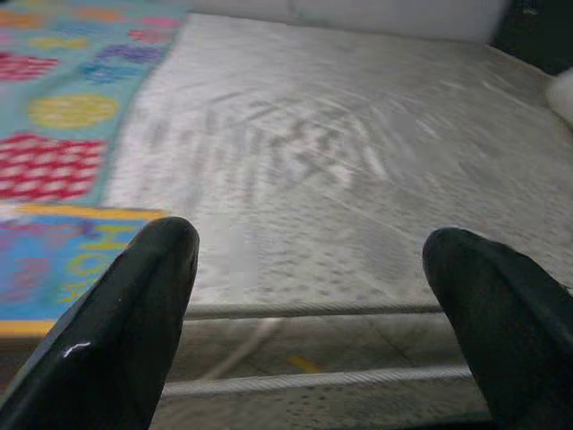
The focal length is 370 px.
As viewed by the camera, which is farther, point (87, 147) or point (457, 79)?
point (457, 79)

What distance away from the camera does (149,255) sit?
0.076 m

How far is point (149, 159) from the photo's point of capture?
0.511 m

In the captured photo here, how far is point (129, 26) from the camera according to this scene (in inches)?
41.13

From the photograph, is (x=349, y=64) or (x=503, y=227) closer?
(x=503, y=227)

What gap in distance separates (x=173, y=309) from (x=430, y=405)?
17.05 inches

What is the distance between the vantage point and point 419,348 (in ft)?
1.163

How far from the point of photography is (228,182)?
48.8 cm

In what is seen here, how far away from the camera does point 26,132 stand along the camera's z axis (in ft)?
1.693

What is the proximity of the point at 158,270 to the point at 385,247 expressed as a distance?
1.215 ft

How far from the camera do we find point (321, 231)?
1.404 ft

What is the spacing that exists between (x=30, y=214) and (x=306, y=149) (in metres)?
0.381

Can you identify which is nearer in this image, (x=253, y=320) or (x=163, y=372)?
(x=163, y=372)

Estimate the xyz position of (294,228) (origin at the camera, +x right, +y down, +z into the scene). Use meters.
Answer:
(0.007, 0.018, 0.426)

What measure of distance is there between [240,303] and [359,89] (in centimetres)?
69.5

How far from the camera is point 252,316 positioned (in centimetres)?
32.6

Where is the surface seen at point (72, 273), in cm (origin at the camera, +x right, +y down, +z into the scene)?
(-19.5, 5.5, 32.8)

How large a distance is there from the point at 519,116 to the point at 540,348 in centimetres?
99.4

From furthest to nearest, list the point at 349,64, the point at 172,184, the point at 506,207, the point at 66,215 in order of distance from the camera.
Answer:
1. the point at 349,64
2. the point at 506,207
3. the point at 172,184
4. the point at 66,215

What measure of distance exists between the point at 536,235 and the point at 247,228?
14.86 inches

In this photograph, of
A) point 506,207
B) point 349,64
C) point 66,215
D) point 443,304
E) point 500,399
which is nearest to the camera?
point 500,399

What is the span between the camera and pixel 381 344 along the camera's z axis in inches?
13.62

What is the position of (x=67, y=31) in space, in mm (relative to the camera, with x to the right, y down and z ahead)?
(-553, -456, 912)
